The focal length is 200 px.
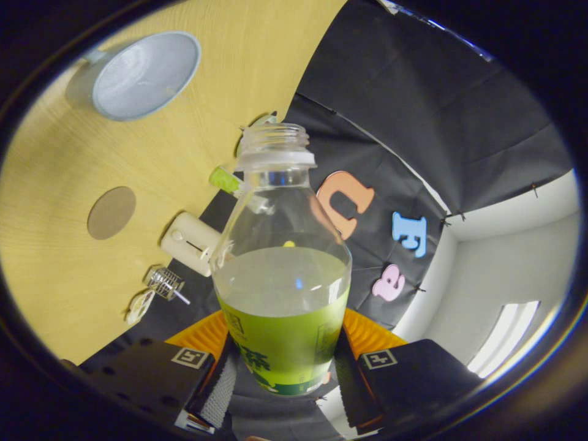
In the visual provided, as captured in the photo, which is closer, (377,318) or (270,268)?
(270,268)

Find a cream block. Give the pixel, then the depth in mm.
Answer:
(191, 243), 482 mm

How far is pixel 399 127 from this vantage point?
0.824 metres

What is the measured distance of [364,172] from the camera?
974 mm

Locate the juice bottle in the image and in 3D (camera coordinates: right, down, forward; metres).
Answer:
[284,269], at (-0.003, 0.021, 0.070)

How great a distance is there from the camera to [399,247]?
1.022 m

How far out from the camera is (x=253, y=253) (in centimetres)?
7.4

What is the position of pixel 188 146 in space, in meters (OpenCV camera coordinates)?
(-0.252, -0.207, 0.393)

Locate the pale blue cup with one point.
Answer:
[147, 75]

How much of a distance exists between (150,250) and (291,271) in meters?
0.680

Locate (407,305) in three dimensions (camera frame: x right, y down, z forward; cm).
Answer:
(75.9, 64.2, 103.6)

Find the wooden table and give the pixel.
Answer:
(51, 256)

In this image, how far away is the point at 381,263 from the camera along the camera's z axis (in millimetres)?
980

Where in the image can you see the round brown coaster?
[112, 212]

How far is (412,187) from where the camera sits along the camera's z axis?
3.501 feet

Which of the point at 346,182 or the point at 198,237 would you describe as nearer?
the point at 198,237

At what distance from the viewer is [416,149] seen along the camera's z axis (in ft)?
2.947

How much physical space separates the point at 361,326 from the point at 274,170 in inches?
4.23

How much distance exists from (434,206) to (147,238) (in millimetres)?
1606

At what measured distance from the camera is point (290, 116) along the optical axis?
0.869 metres

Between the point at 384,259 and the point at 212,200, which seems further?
the point at 384,259

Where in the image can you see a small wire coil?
[166, 283]

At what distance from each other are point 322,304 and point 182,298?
0.834 m
